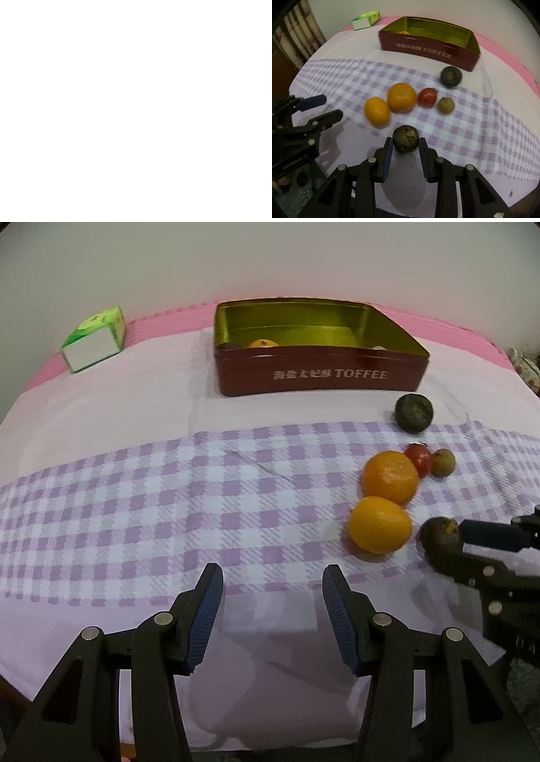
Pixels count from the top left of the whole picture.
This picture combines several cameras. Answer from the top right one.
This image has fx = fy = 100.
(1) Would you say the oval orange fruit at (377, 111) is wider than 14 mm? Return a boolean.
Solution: true
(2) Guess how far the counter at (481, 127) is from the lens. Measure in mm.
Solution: 137 mm
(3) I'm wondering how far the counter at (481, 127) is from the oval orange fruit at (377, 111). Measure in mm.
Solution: 165 mm
